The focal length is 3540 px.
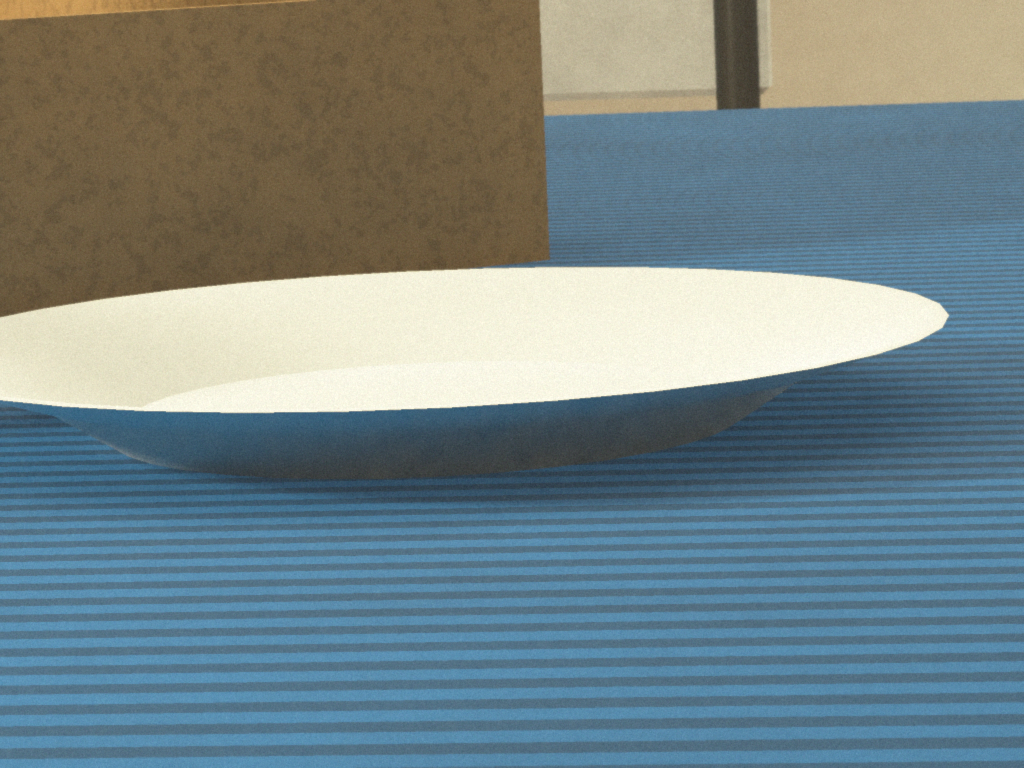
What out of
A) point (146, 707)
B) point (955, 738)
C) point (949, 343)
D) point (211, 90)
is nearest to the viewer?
point (955, 738)

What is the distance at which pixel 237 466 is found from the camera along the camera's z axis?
640mm

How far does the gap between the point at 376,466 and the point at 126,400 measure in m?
0.09

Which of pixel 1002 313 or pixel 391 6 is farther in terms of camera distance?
pixel 391 6

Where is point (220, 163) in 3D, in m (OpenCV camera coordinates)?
(-0.076, -0.057, 0.921)

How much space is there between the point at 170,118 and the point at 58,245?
0.04 meters

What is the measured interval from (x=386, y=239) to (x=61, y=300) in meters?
0.10

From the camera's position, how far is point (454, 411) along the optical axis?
59.7cm

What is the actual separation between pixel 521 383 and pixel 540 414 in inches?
4.35

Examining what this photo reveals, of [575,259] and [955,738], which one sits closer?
[955,738]

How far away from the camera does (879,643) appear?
1.599ft

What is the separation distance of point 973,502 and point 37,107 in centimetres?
37.3

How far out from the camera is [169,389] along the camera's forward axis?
724mm

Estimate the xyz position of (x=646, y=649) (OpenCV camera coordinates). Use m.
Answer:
(0.019, 0.037, 0.490)

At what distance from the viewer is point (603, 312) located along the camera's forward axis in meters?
0.76

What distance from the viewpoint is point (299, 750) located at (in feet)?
1.45

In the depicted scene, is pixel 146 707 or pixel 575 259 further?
pixel 575 259

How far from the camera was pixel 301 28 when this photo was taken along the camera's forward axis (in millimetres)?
928

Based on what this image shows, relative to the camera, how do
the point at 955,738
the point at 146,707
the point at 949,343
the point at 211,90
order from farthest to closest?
the point at 211,90
the point at 949,343
the point at 146,707
the point at 955,738

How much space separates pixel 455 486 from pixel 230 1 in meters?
0.51

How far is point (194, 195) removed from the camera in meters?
0.92

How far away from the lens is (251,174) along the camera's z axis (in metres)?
0.93

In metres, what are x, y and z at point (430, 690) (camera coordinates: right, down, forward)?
(-0.011, 0.041, 0.471)
